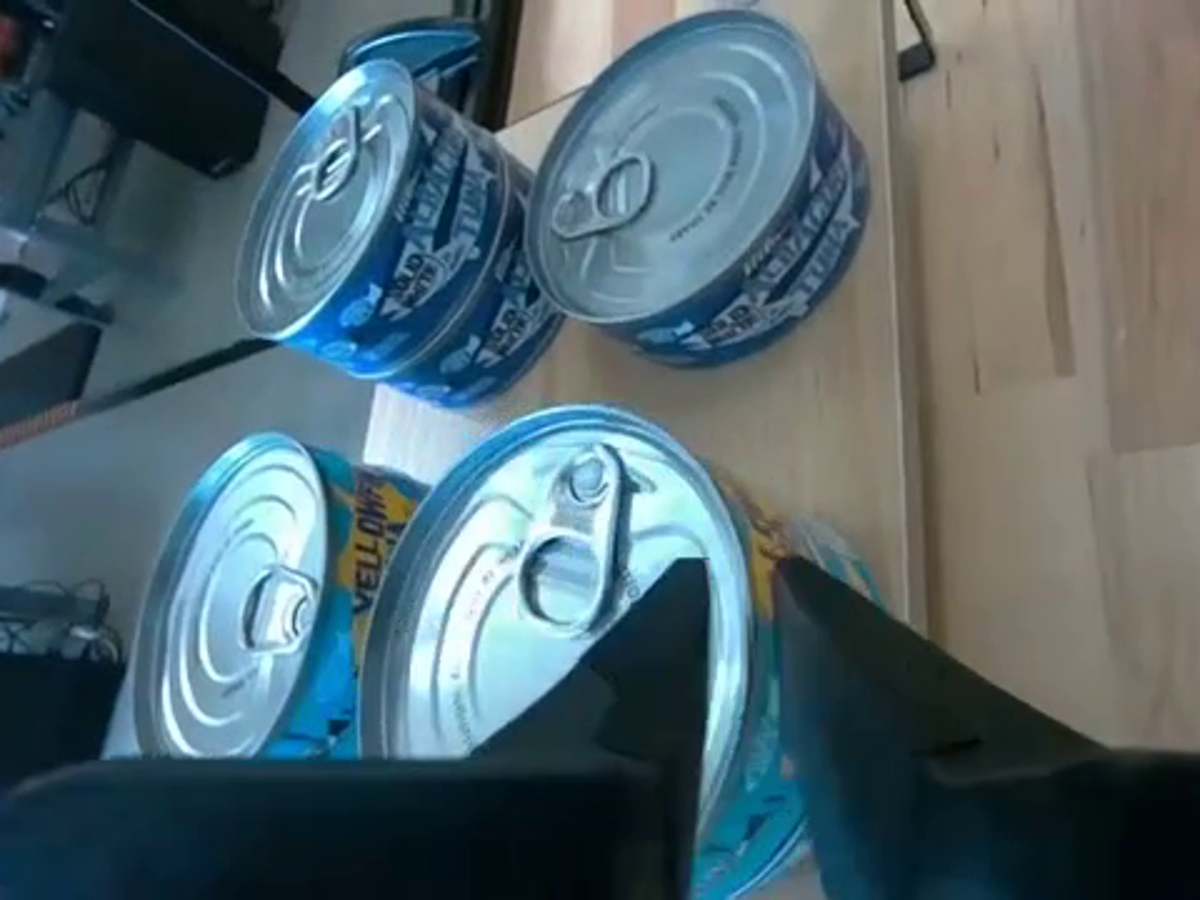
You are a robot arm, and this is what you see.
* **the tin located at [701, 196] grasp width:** 3.1 in
